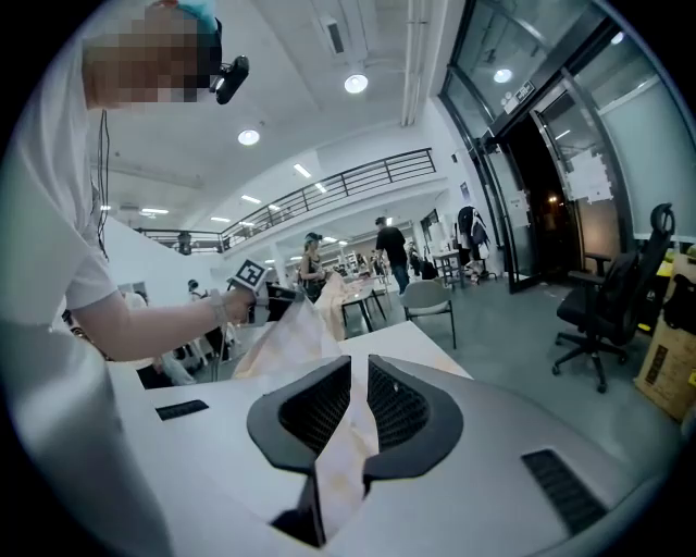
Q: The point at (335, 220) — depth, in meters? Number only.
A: 4.394
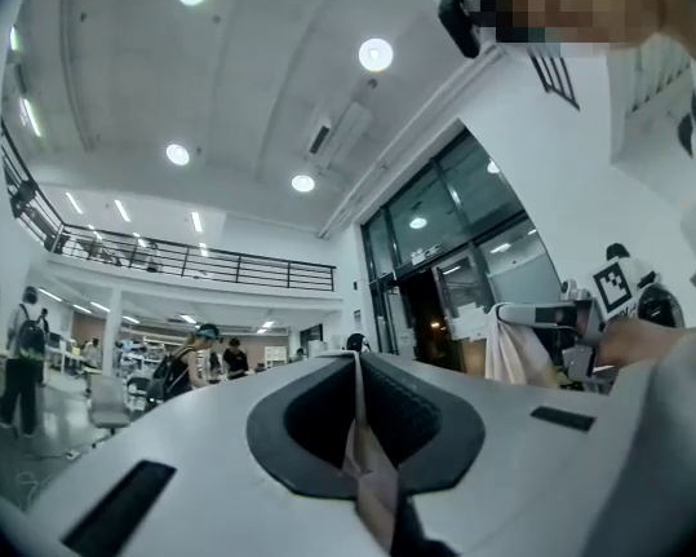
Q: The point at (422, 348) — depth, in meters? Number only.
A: 3.268
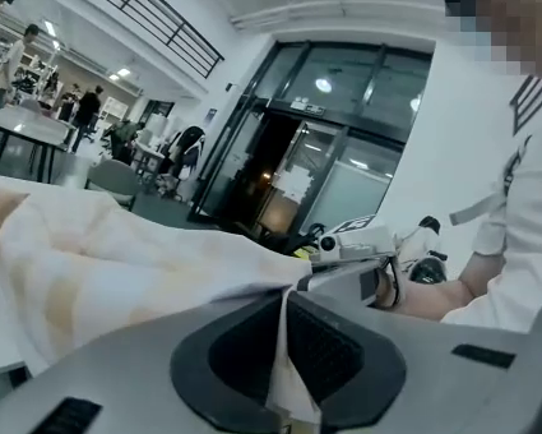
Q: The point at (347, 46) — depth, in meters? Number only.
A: 2.858
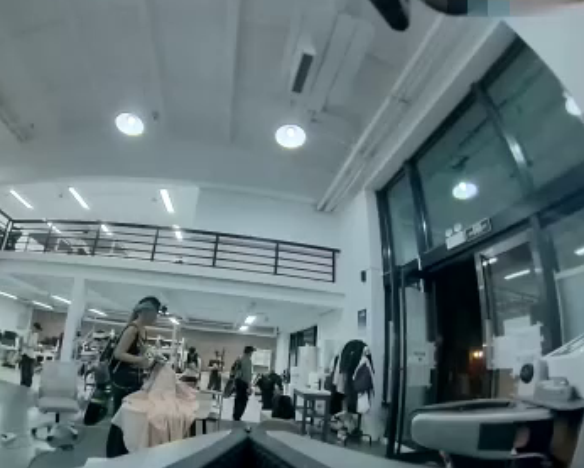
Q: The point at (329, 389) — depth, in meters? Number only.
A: 3.687
